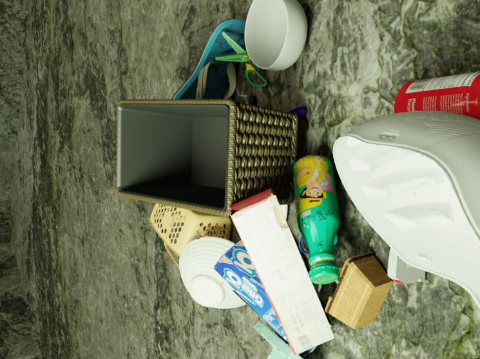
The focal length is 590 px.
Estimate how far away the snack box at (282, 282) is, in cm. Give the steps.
Endpoints: (248, 197), (316, 346)
True size: about 25.6 cm
Size in pixels = sqrt((316 - 248)^2 + (346 - 197)^2) = 164 px
Distance = focal length * true size / size in pixels = 590 * 25.6 / 164 = 92.1 cm
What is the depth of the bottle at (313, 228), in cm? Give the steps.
Endpoints: (313, 155), (322, 285)
True size: about 20.8 cm
Size in pixels = sqrt((322 - 313)^2 + (285 - 155)^2) = 130 px
Distance = focal length * true size / size in pixels = 590 * 20.8 / 130 = 94.4 cm
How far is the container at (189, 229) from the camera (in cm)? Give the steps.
Endpoints: (149, 221), (231, 221)
True size: about 18.2 cm
Size in pixels = 231 - 149 = 82 px
Distance = focal length * true size / size in pixels = 590 * 18.2 / 82 = 131.0 cm
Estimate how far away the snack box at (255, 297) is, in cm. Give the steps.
Endpoints: (238, 242), (287, 341)
True size: about 19.4 cm
Size in pixels = sqrt((287 - 238)^2 + (341 - 242)^2) = 110 px
Distance = focal length * true size / size in pixels = 590 * 19.4 / 110 = 104.1 cm
